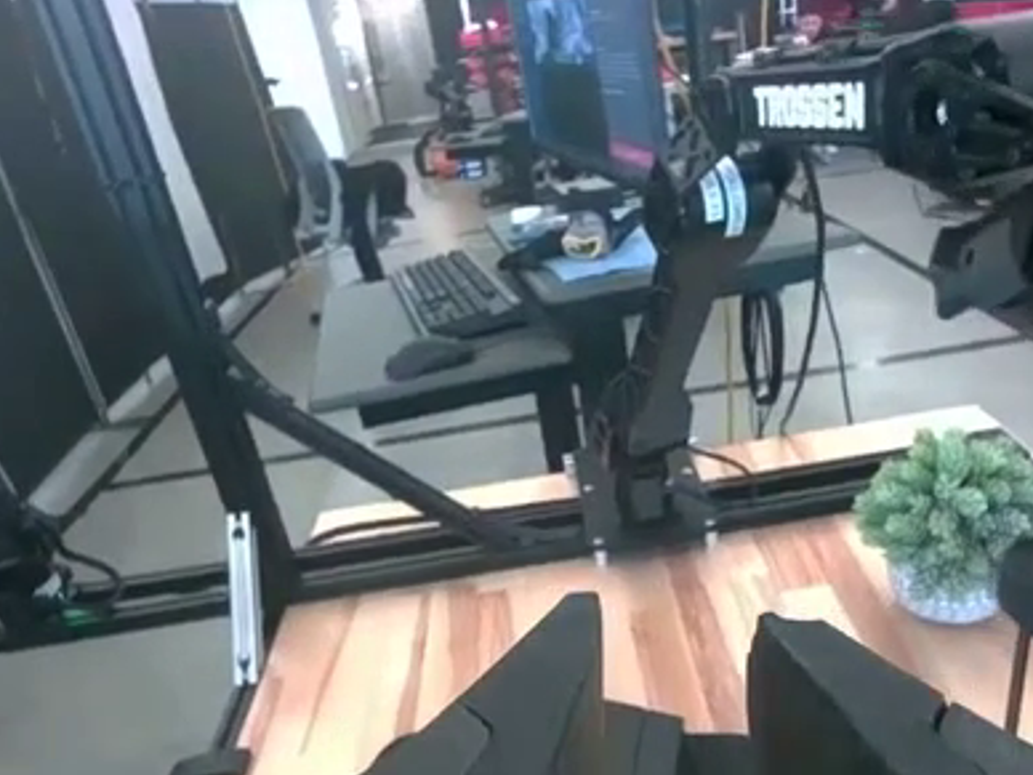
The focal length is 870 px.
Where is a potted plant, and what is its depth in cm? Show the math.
Pixel: (965, 496)
Edges: (896, 593), (1011, 443)
Size in pixels = sqrt((1011 - 896)^2 + (593 - 443)^2) = 189 px
Actual size ≈ 14.2 cm
Depth = focal length * actual size / size in pixels = 870 * 14.2 / 189 = 65.4 cm
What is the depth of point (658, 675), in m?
0.677
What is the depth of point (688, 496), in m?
0.833
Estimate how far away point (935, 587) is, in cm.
64.1
